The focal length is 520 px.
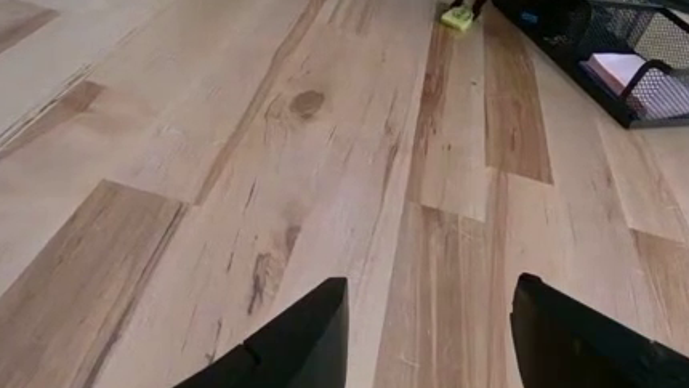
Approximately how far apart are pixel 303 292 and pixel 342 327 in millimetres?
122

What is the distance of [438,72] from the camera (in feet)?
1.218

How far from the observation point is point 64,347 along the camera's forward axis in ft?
0.583

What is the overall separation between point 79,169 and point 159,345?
0.319 ft

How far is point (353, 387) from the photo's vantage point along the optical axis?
0.186 metres

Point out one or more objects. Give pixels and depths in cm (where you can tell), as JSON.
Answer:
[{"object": "eraser", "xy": [459, 18], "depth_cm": 44.3}, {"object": "organizer", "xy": [635, 50]}]

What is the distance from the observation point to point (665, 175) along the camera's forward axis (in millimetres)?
337

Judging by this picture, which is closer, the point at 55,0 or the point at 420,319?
the point at 420,319

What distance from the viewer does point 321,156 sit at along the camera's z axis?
27.7 centimetres

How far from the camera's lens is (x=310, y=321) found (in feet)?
0.269

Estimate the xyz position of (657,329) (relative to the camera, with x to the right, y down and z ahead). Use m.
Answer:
(0.150, 0.065, 0.234)

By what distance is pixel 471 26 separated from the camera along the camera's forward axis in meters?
0.447

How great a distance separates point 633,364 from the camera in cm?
6.3

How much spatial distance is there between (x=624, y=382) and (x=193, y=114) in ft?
0.841

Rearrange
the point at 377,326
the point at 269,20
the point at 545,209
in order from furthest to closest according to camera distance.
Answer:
the point at 269,20
the point at 545,209
the point at 377,326

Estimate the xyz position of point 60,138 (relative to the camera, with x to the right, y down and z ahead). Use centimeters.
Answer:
(-12.9, -2.5, 24.9)

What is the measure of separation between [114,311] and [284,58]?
204 millimetres

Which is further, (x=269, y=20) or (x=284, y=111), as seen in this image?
(x=269, y=20)
